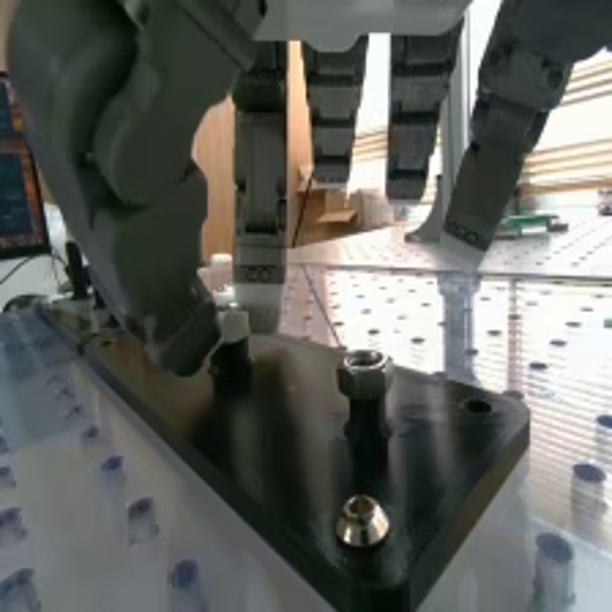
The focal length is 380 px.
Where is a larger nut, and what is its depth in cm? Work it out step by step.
Location: (362, 375)
Endpoints: (337, 375), (392, 375)
Span in pixels = 392 - 337 = 55 px
Physical span ≈ 1.3 cm
Depth = focal length × physical span / span in pixels = 380 × 1.3 / 55 = 9.0 cm
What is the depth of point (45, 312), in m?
0.299
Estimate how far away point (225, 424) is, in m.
0.109
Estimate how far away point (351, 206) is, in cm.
313.8
